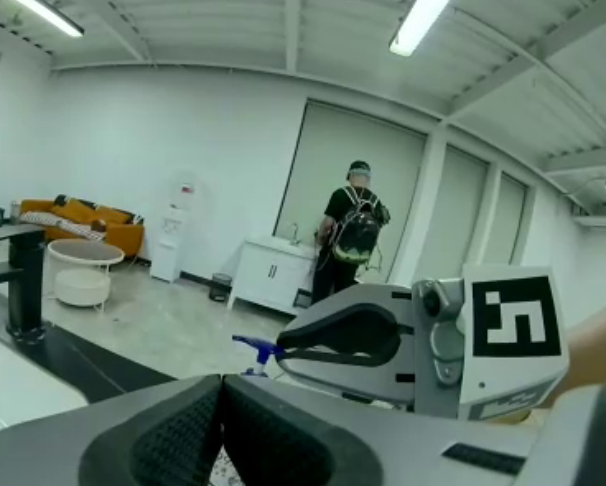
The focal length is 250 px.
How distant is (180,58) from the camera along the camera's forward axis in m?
2.690

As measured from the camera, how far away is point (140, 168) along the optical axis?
2844 millimetres

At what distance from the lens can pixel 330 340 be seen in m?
0.214

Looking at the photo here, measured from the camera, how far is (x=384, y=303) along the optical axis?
8.22 inches

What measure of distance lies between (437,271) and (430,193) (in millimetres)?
1076

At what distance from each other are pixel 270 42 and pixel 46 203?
3868 millimetres

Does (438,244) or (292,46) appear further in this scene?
(438,244)

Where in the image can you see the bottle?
(219, 470)

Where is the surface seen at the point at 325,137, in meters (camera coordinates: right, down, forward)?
(0.332, -1.369, 3.258)

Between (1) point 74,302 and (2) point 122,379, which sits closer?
(2) point 122,379

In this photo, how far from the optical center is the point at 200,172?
2.967 m

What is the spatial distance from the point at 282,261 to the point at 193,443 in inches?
105.41

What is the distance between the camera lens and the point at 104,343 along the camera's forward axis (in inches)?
47.96

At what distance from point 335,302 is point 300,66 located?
3500mm

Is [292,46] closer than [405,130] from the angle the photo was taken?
Yes

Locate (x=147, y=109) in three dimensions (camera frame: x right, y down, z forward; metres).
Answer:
(-2.035, -1.950, 2.800)

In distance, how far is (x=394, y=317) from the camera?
0.653 feet

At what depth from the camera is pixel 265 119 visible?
3.040m
